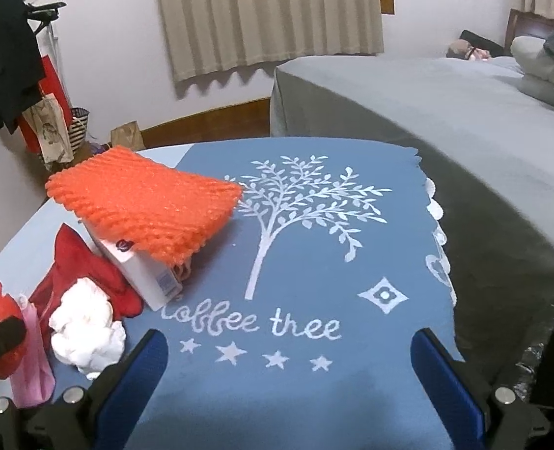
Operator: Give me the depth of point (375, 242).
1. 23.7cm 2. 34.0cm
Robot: 1. 23.7cm
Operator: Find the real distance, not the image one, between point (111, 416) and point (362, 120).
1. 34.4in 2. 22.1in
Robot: 1. 34.4in
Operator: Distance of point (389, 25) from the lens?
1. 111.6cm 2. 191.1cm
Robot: 2. 191.1cm
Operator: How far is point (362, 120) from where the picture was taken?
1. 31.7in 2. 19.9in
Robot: 1. 31.7in
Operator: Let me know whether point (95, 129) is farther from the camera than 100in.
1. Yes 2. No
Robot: 2. No
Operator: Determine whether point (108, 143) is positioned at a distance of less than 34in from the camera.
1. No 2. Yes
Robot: 1. No
